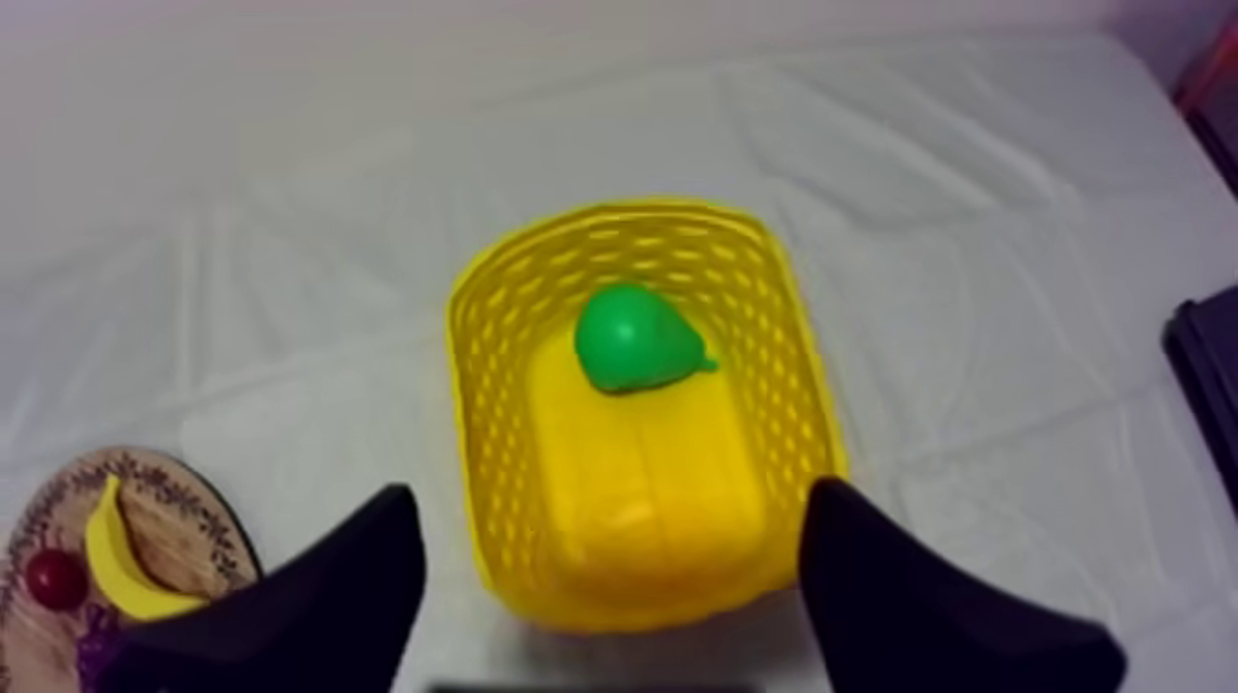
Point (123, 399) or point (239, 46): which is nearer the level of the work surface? point (123, 399)
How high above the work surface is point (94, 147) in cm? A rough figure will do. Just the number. 9
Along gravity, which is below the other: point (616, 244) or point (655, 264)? point (655, 264)
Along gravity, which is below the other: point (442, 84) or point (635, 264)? point (442, 84)
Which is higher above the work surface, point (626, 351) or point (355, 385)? point (626, 351)
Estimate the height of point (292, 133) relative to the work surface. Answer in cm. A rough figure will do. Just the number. 3
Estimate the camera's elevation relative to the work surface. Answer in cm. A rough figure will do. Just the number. 42
